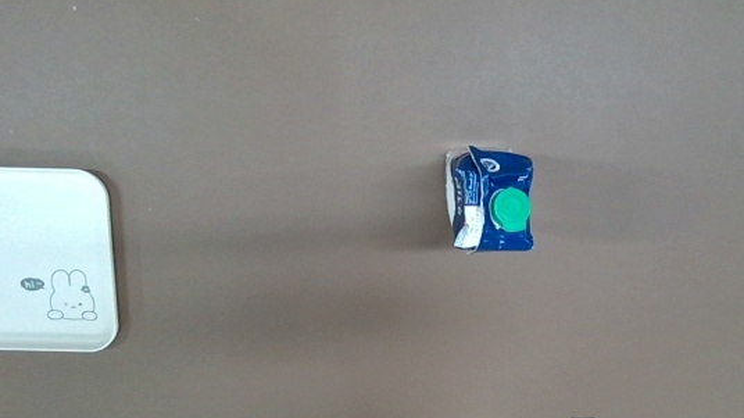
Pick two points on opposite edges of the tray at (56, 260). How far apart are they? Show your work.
True size ≈ 22.0 cm
Edges: (59, 168), (59, 350)
Size in the image = 350 − 168 = 182 px
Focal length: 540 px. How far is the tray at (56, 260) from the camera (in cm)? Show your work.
Distance from the camera = focal length × true size ÷ size in the image = 540 × 22.0 ÷ 182 = 65.3 cm
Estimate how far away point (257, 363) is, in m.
0.654
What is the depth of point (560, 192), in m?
0.617
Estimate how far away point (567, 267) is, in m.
0.632
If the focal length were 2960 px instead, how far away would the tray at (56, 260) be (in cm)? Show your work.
Distance from the camera = focal length × true size ÷ size in the image = 2960 × 22.0 ÷ 182 = 357.8 cm
